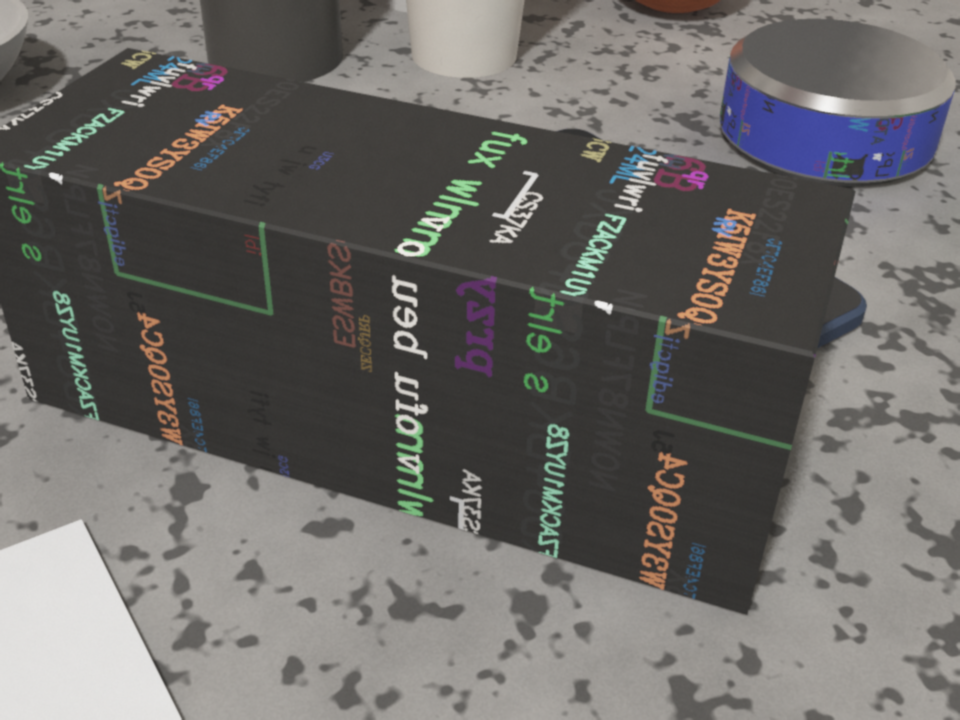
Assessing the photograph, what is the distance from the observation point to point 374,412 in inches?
10.70

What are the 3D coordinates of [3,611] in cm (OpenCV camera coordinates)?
(-10.9, 5.7, 26.0)

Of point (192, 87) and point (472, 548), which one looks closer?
point (472, 548)

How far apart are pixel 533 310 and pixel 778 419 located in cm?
5.5

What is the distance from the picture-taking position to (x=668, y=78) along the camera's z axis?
0.501 meters

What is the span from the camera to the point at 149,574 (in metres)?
0.272

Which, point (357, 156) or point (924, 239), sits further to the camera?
point (924, 239)

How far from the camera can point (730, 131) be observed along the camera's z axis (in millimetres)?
445

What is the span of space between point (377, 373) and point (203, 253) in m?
0.049

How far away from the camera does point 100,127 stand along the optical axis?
11.19 inches

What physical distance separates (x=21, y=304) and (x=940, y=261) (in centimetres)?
29.3

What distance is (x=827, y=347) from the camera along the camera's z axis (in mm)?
350

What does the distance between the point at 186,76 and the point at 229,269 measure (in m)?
0.077

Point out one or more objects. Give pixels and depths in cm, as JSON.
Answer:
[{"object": "box", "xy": [424, 308], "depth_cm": 24.7}]

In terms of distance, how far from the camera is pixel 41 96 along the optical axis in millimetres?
472

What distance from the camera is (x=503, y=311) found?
0.786 ft

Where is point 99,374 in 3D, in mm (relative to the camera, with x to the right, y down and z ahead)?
(-101, 4, 302)

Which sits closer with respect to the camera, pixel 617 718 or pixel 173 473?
pixel 617 718
